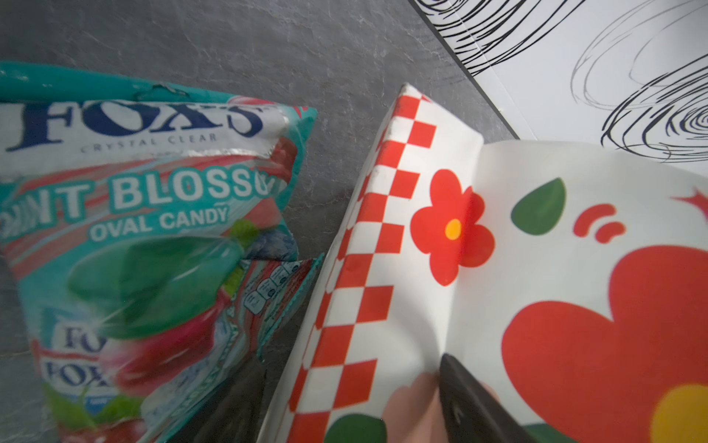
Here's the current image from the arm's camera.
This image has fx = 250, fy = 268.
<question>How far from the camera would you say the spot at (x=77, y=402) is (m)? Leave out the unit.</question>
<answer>0.079</answer>
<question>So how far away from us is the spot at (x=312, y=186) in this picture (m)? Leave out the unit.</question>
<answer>0.180</answer>
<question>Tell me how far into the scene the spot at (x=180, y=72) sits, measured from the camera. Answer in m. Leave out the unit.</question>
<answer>0.132</answer>
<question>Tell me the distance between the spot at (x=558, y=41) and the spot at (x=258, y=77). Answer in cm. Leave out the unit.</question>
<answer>39.7</answer>
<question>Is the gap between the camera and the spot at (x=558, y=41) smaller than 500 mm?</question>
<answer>Yes.</answer>
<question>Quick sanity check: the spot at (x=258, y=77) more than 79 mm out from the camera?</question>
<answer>Yes.</answer>
